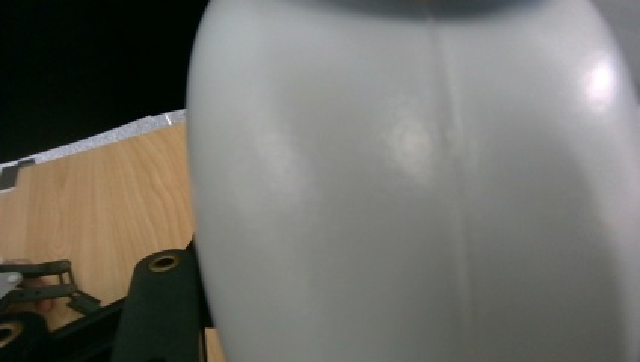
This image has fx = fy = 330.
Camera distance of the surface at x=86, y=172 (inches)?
about 18.0 in
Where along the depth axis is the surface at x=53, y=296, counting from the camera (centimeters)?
about 28.8 cm
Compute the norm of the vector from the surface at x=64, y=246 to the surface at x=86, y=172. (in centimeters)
about 12.3 cm
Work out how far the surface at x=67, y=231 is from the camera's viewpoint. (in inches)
about 15.4 in
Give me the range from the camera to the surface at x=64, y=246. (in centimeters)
about 37.8 cm
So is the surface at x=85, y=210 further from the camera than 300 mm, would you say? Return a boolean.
true
